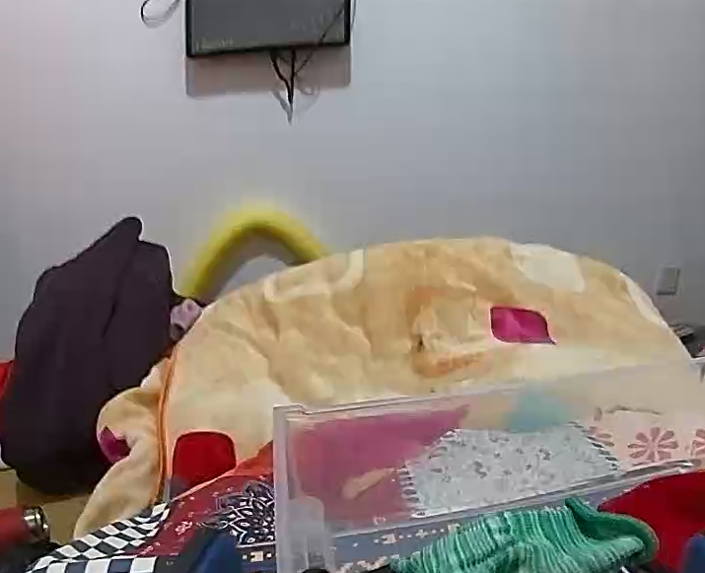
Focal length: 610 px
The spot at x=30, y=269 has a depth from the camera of 60.5 in.
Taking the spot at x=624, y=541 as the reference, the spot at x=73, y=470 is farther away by 21.8 in.
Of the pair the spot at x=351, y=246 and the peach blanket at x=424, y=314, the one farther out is the spot at x=351, y=246.
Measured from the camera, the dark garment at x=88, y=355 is 30.6 in away.
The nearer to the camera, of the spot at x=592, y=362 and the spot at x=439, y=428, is the spot at x=439, y=428.
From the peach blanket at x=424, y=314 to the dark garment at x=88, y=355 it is 18.4 in.
